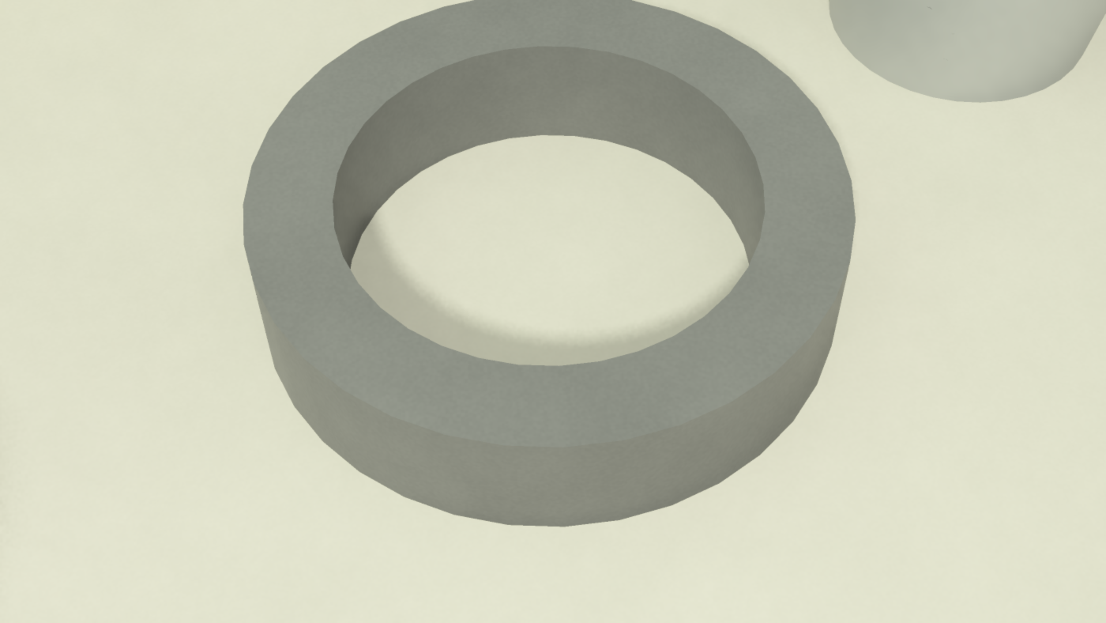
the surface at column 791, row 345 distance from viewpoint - 10.0 inches
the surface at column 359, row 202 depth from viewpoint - 11.6 inches
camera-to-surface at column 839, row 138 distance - 12.5 inches
